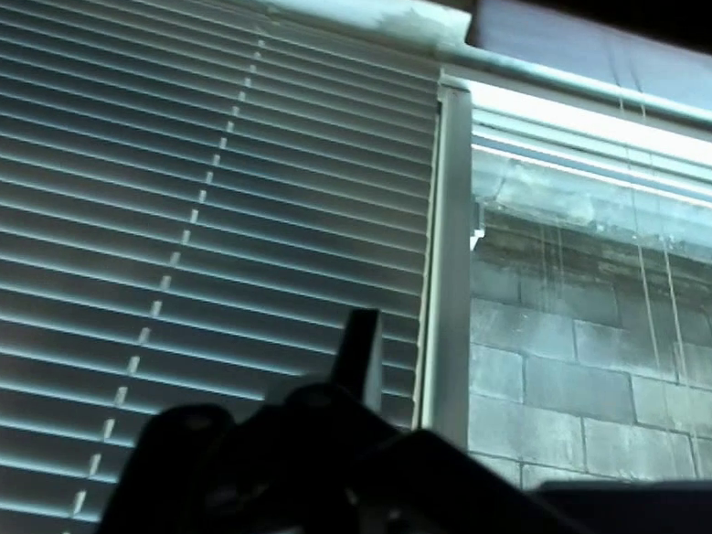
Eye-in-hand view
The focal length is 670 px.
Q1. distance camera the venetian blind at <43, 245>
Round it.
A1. It's 18 inches away.

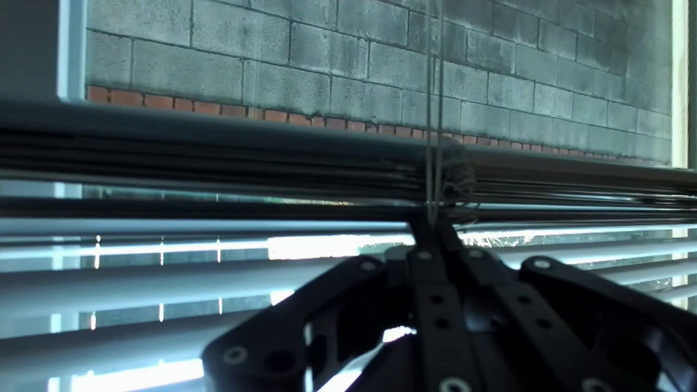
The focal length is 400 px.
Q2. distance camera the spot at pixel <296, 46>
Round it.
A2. It's 68 inches away.

